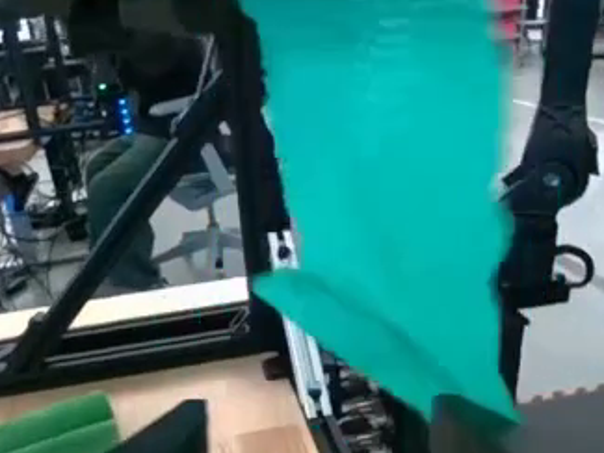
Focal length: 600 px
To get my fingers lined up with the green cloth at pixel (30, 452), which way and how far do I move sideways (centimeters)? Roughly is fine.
That's 18 cm to the left.

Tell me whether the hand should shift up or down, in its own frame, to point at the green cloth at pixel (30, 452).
The gripper should go down.

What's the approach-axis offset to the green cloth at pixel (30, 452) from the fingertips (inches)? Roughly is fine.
Close to 11 in.

